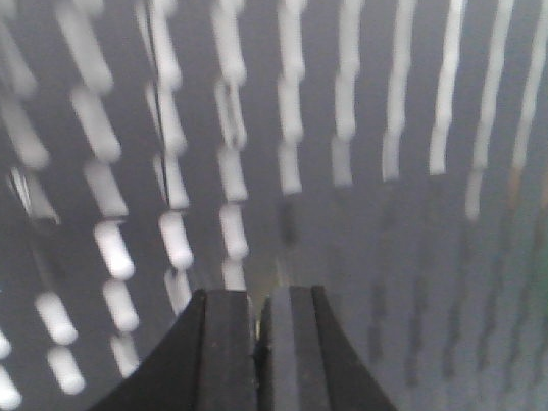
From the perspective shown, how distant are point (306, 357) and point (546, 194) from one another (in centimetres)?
13.8

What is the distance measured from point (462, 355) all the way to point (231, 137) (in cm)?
12.7

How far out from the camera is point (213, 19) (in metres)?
0.127

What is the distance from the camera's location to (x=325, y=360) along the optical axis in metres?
0.087

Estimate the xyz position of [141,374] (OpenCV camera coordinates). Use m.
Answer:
(-0.020, 0.026, 0.077)

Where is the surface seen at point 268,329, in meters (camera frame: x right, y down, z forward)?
(-0.001, 0.023, 0.095)

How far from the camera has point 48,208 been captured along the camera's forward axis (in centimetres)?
12.6

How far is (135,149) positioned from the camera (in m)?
0.130

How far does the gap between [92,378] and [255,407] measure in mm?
89

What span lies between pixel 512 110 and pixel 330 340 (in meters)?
0.115

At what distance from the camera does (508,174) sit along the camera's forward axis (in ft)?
0.575

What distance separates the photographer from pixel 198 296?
105 millimetres

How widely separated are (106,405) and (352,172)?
4.03 inches

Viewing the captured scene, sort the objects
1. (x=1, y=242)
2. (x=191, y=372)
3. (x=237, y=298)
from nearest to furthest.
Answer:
1. (x=191, y=372)
2. (x=237, y=298)
3. (x=1, y=242)

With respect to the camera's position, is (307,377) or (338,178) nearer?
(307,377)

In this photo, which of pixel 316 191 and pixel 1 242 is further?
pixel 316 191

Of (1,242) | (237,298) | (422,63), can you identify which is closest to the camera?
(237,298)

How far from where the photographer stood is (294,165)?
0.146m

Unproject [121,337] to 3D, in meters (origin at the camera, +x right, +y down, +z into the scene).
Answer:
(-0.044, 0.038, 0.145)

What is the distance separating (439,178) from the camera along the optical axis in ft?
0.540

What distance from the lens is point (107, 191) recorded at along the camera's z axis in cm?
13.0

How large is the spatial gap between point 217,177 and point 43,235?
0.157ft

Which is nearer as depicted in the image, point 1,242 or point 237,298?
point 237,298
